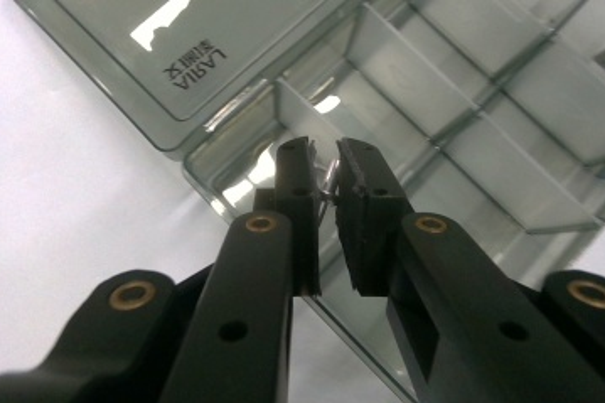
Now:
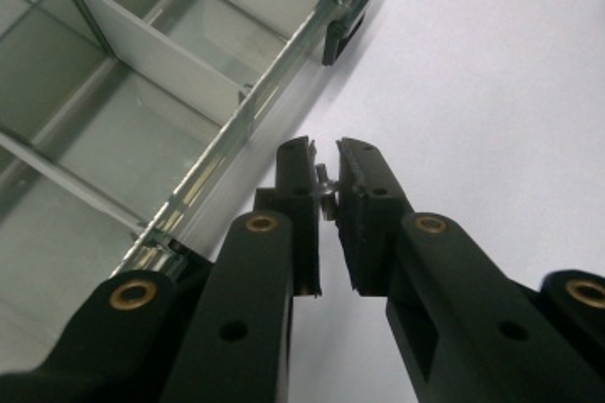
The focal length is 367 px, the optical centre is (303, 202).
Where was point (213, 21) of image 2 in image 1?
[509, 123]
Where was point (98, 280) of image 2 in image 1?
hidden
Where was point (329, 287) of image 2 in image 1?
hidden
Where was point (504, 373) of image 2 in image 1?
on the gripper
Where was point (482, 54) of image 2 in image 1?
out of view
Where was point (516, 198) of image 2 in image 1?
out of view
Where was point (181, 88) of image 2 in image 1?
[500, 186]
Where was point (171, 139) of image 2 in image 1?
[470, 218]
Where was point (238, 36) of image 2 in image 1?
[527, 139]
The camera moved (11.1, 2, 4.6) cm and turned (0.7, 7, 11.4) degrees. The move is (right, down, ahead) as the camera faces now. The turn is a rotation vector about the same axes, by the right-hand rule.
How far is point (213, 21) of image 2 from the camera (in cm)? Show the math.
In image 1: (509, 123)
Lens distortion: small
Without the rotation = (509, 123) rotated by (-0.7, -7, -11.4) degrees = (436, 99)
Disparity in x = 436 − 213 = 223 px
Pixels from centre = 436 − 303 = 133 px
Depth = (focal length × move right − pixels from centre × move ahead) ÷ disparity = (367 × 11.1 − 133 × 4.6) ÷ 223 = (4073.7 − 611.8) ÷ 223 = 3461.9 ÷ 223 = 15.5 cm
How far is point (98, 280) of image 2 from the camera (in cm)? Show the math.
In image 1: hidden, so can't triangulate
Depth by eye ≈ 12.8 cm
